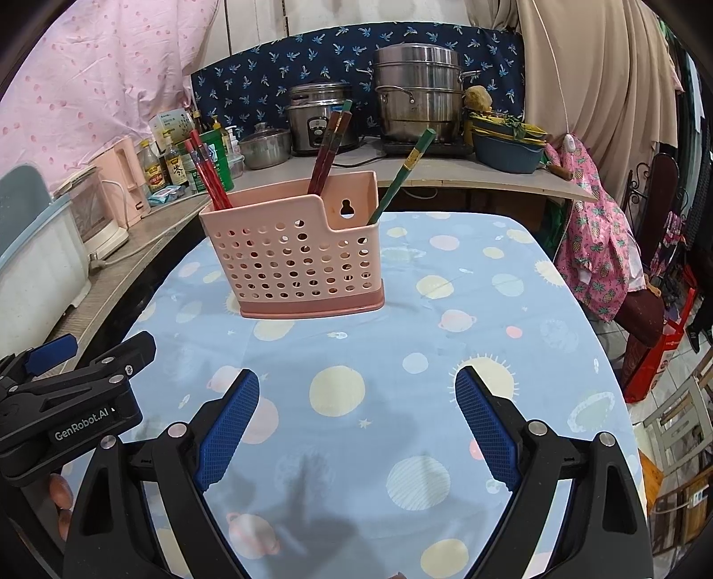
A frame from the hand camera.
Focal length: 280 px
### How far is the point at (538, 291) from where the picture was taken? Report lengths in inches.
12.2 inches.

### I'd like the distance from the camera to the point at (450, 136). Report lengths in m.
0.709 meters.

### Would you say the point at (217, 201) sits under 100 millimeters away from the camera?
Nope.

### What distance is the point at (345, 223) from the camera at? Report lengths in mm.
314 millimeters.

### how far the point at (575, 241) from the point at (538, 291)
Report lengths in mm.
598 millimeters.

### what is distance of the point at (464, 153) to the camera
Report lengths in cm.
71.1 centimeters.

